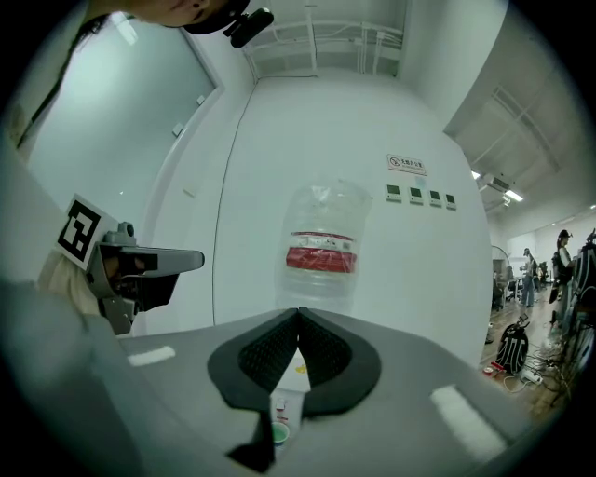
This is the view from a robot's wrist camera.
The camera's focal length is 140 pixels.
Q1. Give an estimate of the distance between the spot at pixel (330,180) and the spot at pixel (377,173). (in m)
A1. 0.474 m

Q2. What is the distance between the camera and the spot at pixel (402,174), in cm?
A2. 66.1 cm

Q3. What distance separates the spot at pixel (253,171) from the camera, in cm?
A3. 77.0 cm

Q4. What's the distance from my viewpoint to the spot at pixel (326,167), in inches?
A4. 28.4 in

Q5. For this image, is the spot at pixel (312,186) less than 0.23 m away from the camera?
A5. no

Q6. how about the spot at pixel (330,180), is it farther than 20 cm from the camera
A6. yes

